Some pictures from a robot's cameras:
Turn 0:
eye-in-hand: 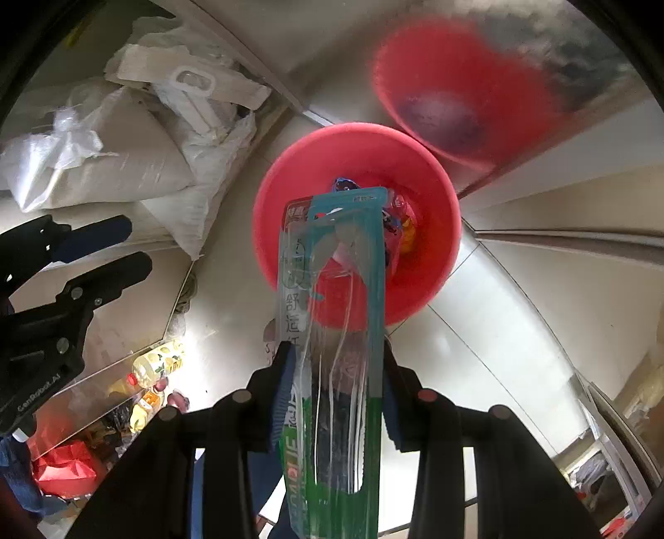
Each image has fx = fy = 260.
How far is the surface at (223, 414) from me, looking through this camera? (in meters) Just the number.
0.067

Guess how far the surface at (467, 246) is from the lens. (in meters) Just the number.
0.394

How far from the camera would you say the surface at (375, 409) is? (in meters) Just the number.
0.091

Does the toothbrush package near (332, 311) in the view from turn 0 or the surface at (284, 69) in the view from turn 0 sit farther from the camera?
surface at (284, 69) in the view from turn 0

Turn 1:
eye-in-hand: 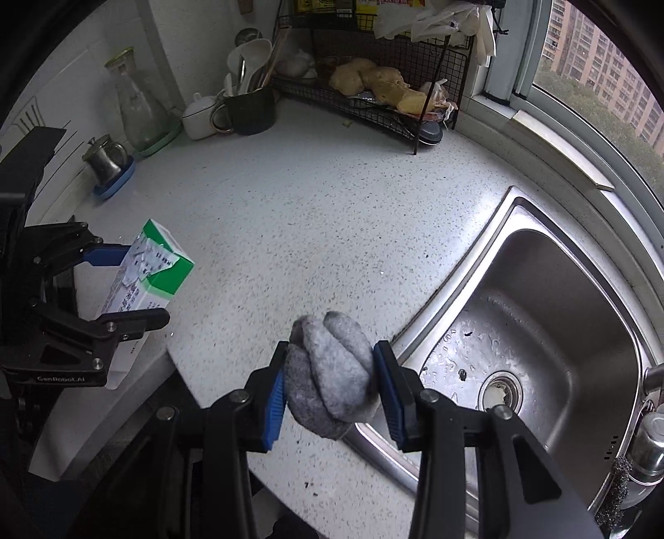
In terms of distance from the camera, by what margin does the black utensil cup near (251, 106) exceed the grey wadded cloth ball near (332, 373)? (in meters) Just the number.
0.232

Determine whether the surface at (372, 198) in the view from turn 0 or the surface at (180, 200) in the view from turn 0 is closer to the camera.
surface at (372, 198) in the view from turn 0

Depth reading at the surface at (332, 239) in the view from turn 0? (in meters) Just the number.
0.126

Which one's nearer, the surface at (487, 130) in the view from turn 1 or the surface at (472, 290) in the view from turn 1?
surface at (472, 290) in the view from turn 1

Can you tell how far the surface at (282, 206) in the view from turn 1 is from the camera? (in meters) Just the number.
0.294

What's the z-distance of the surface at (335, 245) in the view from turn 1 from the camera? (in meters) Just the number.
0.267

